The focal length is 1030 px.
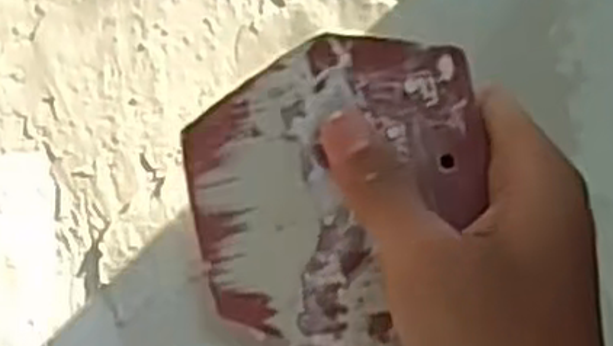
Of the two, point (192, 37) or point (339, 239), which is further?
point (192, 37)

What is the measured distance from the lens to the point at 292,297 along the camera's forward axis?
326 millimetres

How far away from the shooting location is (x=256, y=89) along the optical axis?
33.2cm

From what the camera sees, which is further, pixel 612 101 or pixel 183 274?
pixel 612 101

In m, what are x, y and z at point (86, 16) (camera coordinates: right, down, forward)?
(-0.075, -0.053, 0.356)

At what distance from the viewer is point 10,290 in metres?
0.326

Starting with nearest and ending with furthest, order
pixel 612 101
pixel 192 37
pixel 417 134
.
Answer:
1. pixel 417 134
2. pixel 192 37
3. pixel 612 101

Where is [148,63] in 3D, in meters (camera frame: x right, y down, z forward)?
(-0.054, -0.038, 0.360)

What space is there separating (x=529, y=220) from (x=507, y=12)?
0.151 meters

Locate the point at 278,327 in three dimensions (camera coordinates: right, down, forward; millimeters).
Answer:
(-9, 49, 327)

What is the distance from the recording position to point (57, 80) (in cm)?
34.7

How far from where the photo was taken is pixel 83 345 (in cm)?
33.0

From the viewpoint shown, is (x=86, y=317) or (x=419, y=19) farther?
(x=419, y=19)

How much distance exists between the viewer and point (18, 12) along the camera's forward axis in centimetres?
34.8

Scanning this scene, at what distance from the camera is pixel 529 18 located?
0.422 m

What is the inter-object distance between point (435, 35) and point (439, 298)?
15.0 cm

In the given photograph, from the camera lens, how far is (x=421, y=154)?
32.3 cm

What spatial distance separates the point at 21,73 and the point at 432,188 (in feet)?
0.458

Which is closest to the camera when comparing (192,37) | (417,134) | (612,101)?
(417,134)

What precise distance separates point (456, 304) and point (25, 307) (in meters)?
0.137

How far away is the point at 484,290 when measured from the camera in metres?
0.278

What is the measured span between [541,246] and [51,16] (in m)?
0.180

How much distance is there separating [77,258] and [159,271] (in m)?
0.027
